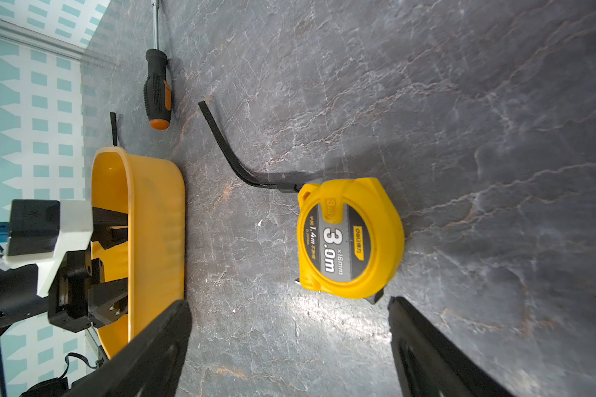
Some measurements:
how far left-right is the shallow yellow-orange plastic storage box near (157, 221) relative to the hand Left 0.144 m
Along the tool's pointing axis, how far past the tip is the shallow yellow-orange plastic storage box near (157, 221)? About 0.142 m
